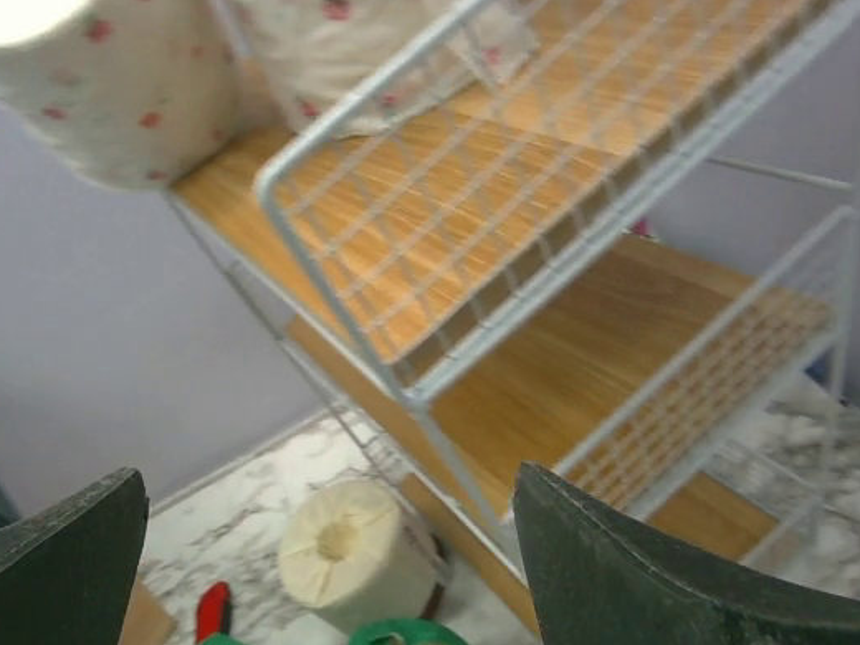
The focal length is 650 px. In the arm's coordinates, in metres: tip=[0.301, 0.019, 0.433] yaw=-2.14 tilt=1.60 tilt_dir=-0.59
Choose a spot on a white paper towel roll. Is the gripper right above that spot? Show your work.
White paper towel roll: at (119, 80)
Spot straight below the gripper: (345, 501)
Offset right in the image ≈ -0.064 m
Offset up in the image ≈ 0.172 m
Image right, in the arm's axes = (cos(yaw), sin(yaw)) = (cos(-2.14), sin(-2.14)) = (-0.539, -0.842)
Image up, in the arm's axes = (-sin(yaw), cos(yaw)) = (0.842, -0.539)
Move = offset right × image right + offset up × image up = -0.064 × (-0.539, -0.842) + 0.172 × (0.842, -0.539) = (0.179, -0.039) m
New position = tip + move = (0.301, 0.019) + (0.179, -0.039) = (0.480, -0.020) m
Distance to move = √(0.179² + (-0.039)²) = 0.183 m
Lined up (within 0.02 m)? 0.183 ≥ 0.02, so no
